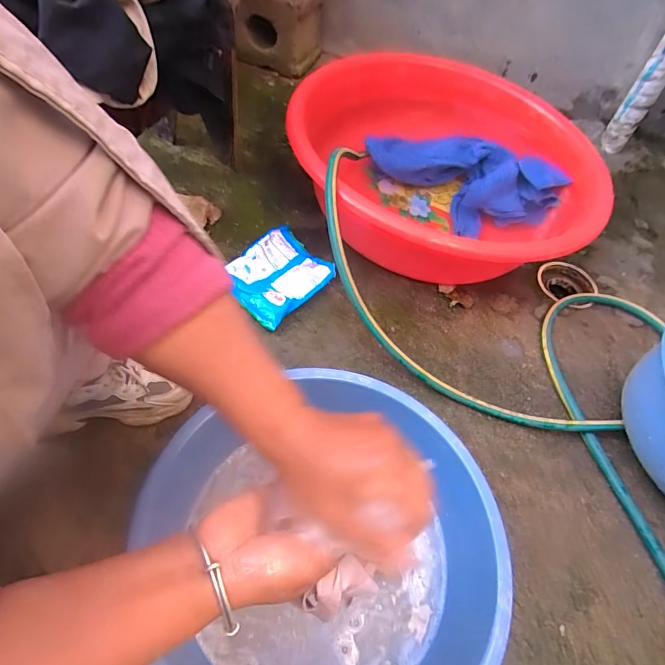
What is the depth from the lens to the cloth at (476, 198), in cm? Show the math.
Opposite edges: (381, 176), (569, 178)
Actual span across the view ≈ 36.5 cm
Apparent span = √((569 - 381)² + (178 - 176)²) = 188 px
Focal length ≈ 410 px
Depth = focal length · actual span / apparent span = 410 · 36.5 / 188 = 79.6 cm
